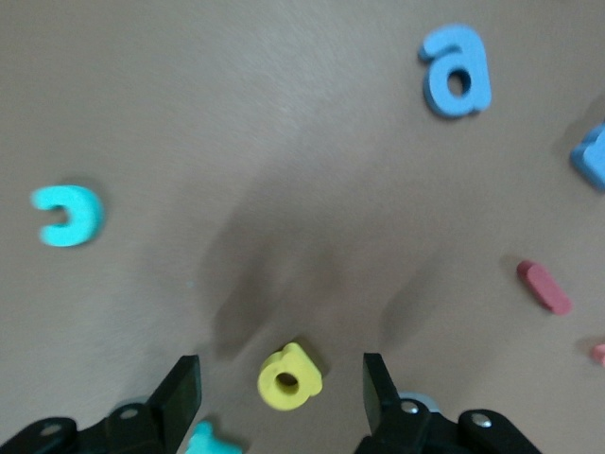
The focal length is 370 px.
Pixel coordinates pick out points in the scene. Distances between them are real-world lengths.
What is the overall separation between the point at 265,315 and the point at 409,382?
0.249 ft

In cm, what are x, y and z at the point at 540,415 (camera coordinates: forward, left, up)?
(17.8, -11.5, -9.0)

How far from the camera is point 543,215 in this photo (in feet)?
0.54

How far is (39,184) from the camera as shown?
154 millimetres

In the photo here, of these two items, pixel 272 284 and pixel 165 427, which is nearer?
pixel 165 427

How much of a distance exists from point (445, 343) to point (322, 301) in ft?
0.20

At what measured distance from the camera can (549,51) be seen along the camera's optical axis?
15.4cm

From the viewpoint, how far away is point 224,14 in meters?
0.15

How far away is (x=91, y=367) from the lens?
0.545 ft

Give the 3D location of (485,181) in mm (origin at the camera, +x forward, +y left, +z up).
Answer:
(160, -79, 22)

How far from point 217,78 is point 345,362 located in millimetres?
137

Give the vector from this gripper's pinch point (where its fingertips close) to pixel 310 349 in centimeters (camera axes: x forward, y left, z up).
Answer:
(0.5, -1.3, 0.8)

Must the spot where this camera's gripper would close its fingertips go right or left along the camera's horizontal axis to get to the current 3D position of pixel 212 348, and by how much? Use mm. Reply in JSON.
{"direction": "left", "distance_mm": 32}

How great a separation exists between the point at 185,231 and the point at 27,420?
0.12 meters

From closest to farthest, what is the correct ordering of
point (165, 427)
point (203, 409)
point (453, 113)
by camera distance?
point (165, 427) → point (453, 113) → point (203, 409)

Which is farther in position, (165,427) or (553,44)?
(553,44)

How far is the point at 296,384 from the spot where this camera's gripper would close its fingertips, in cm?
1.1

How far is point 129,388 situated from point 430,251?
5.98 inches

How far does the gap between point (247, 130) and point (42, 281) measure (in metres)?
0.11

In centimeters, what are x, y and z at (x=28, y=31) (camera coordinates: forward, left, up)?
(14.5, 11.0, 7.9)

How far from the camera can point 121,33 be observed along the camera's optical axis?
146mm

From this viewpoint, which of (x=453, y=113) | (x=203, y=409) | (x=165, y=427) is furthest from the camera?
(x=203, y=409)

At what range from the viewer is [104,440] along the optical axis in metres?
0.10

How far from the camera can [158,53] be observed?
0.15 meters

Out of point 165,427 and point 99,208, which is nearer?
point 165,427

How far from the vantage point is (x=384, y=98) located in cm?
15.4

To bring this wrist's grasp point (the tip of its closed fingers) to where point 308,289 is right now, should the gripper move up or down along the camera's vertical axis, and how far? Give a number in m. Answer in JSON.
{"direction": "up", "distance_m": 0.036}
